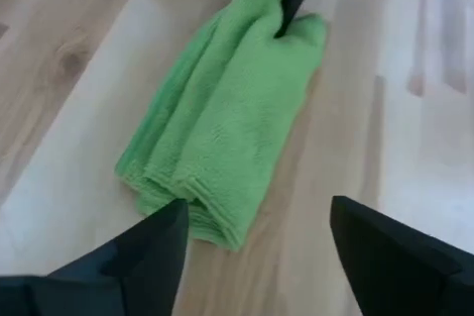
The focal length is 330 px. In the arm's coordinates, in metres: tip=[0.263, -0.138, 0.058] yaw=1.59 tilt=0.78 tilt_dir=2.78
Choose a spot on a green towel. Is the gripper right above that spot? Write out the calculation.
Green towel: pixel (201, 155)
Where the gripper would land: (218, 229)
Offset right in the image ≈ -0.012 m
Offset up in the image ≈ 0.029 m
Image right, in the arm's axes = (cos(yaw), sin(yaw)) = (cos(1.59), sin(1.59)) = (-0.019, 1.000)
Image up, in the arm's axes = (-sin(yaw), cos(yaw)) = (-1.000, -0.019)
Move = offset right × image right + offset up × image up = -0.012 × (-0.019, 1.000) + 0.029 × (-1.000, -0.019) = (-0.029, -0.013) m
Goal = tip + move = (0.263, -0.138) + (-0.029, -0.013) = (0.234, -0.151) m
Length of the move = √((-0.029)² + (-0.013)²) = 0.032 m
Lined up (within 0.02 m)? 0.032 ≥ 0.02, so no
